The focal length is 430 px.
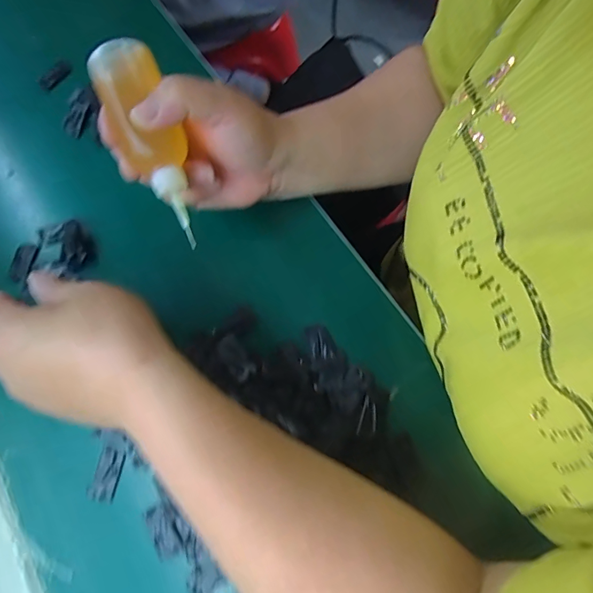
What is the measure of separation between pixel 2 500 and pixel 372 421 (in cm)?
25.3

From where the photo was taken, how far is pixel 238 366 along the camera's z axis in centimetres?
30.3

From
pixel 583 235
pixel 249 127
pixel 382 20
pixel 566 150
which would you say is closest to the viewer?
pixel 583 235

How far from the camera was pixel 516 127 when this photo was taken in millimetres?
207

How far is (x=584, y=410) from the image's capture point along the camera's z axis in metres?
0.16

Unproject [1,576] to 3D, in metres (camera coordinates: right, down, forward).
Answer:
(-0.186, 0.177, 0.270)

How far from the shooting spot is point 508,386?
0.19 metres

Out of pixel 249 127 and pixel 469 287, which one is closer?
pixel 469 287

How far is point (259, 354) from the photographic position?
1.006ft

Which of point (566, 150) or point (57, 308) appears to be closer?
point (566, 150)

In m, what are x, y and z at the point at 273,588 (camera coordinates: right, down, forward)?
(-0.010, 0.120, 0.175)

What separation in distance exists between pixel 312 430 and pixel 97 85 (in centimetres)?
25.4

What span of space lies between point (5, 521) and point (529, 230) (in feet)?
1.17

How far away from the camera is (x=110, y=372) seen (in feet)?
0.69

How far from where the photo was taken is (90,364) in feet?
0.69

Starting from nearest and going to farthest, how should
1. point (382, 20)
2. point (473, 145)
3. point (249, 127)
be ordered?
1. point (473, 145)
2. point (249, 127)
3. point (382, 20)

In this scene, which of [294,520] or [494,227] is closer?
[294,520]

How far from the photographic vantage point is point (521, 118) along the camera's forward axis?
205 mm

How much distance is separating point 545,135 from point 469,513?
0.720 ft

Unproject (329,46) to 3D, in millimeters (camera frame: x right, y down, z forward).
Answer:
(53, -406, 697)

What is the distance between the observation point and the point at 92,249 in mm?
343

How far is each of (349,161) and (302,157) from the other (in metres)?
0.04

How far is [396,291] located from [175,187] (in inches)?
8.66
